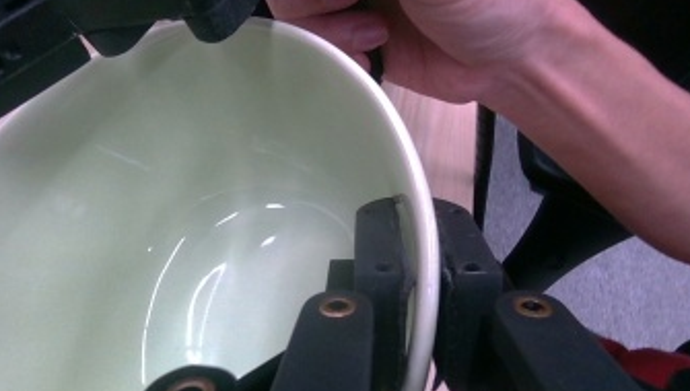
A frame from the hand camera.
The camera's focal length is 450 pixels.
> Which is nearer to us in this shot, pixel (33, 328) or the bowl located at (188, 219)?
Should be pixel (33, 328).
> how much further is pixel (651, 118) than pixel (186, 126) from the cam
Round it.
Roughly 3 centimeters.
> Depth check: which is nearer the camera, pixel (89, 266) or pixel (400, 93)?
Pixel (89, 266) is closer.
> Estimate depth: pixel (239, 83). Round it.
Looks like 14 centimeters.
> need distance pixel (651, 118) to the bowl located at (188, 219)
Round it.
Looks like 20 centimeters.
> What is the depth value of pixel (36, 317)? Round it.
Looks like 14 centimeters.
